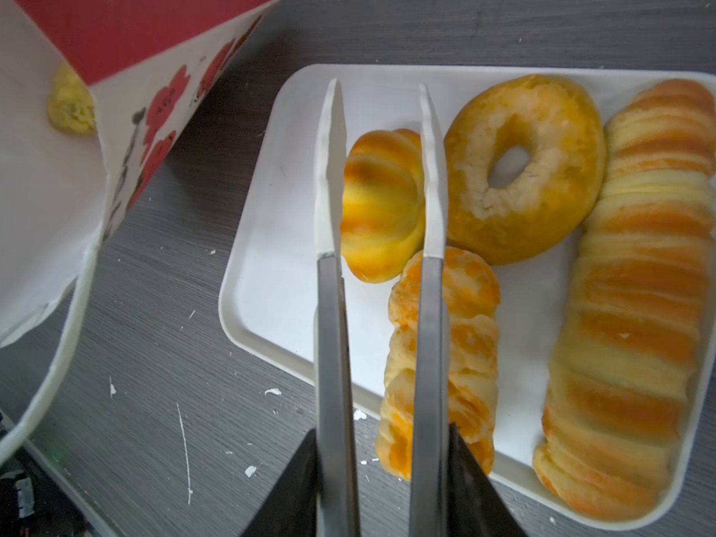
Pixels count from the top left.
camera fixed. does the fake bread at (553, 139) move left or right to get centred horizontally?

Left

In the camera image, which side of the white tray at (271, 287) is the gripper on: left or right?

Right

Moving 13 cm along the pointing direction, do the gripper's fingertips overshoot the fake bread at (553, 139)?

Yep

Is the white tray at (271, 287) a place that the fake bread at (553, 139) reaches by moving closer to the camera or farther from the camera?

Farther

